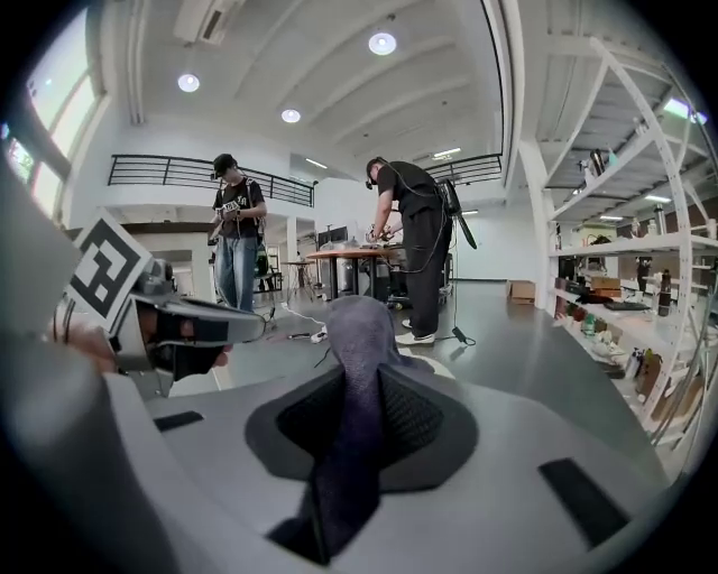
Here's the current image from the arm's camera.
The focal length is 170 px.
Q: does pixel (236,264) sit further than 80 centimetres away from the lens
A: Yes.
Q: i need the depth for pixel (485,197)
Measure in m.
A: Maybe 3.632 metres.
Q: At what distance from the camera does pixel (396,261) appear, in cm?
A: The depth is 255.0 centimetres.
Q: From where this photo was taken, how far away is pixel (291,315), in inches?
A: Approximately 84.1 inches.
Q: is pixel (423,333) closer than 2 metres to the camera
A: Yes.
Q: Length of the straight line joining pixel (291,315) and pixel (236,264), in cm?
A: It's about 104.7 centimetres.
